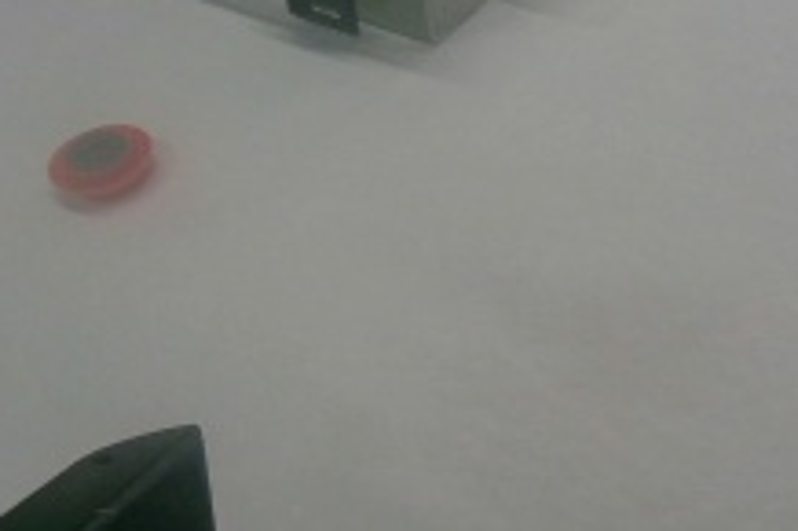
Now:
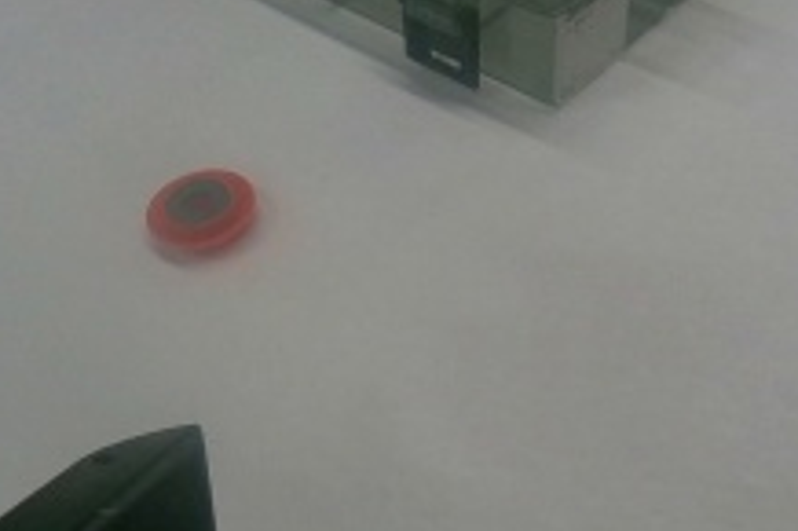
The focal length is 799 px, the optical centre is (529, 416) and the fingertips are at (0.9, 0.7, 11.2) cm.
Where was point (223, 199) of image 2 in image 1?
[121, 149]
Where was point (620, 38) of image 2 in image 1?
out of view
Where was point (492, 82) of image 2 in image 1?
[371, 28]
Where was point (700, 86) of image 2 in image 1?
[572, 16]
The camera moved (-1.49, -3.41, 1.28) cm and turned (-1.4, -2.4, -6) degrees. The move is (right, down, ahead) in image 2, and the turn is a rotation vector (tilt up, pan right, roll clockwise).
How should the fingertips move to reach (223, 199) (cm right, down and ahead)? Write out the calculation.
Same point in image 1: (121, 149)
Lens distortion: small
Without the rotation = (121, 149) rotated by (1.4, 2.4, 6) degrees = (189, 93)
Shift in y = 93 - 199 = -106 px
Pixels from centre = 93 - 416 = -323 px
Depth = (focal length * move down - pixels from centre * move ahead) / shift = (799 * (-3.41) - (-323) * 1.28) / (-106) = (-2724.59 - (-413.44)) / (-106) = -2311.15 / (-106) = 21.8 cm
Right of the camera = (x - centre x) * depth / focal length = (223 - 529) * 21.8 / 799 = -8.3 cm
Down from the camera = (y - centre y) * depth / focal length = (199 - 416) * 21.8 / 799 = -5.9 cm
Offset = (right, down, depth) - fingertips = (-8.3, -5.9, 21.8) - (0.9, 0.7, 11.2) = (-9.2, -6.6, 10.6) cm
Between the fingers? no
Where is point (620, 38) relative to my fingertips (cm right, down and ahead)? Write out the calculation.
Same point in image 1: out of view, so can't triangulate
Estimated depth: about 24.2 cm
Right of the camera = (x - centre x) * depth / focal length = (620 - 529) * 24.2 / 799 = 2.8 cm
Down from the camera = (y - centre y) * depth / focal length = (38 - 416) * 24.2 / 799 = -11.4 cm
Offset = (right, down, depth) - fingertips = (2.8, -11.4, 24.2) - (0.9, 0.7, 11.2) = (1.9, -12.1, 13.0) cm
Between the fingers? no
